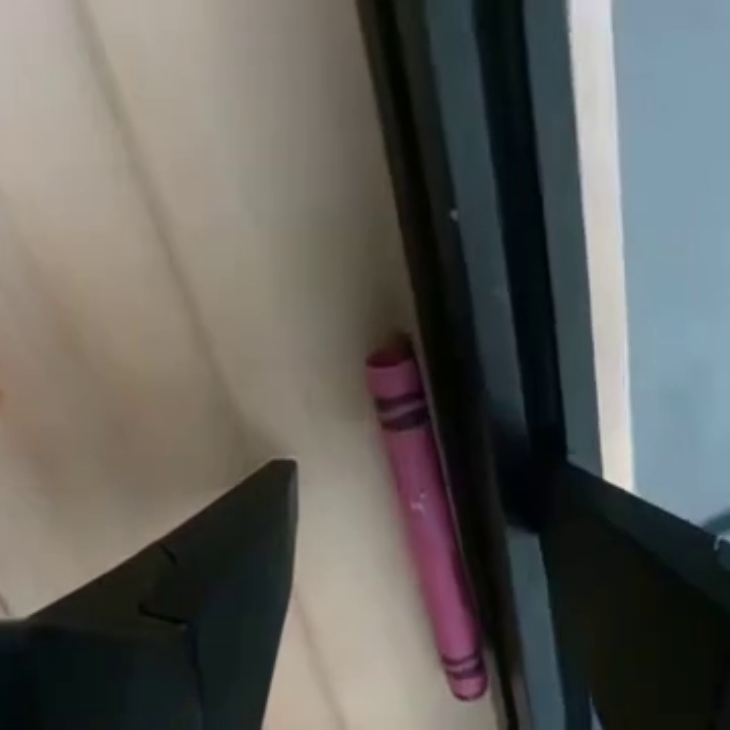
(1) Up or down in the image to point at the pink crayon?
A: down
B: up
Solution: B
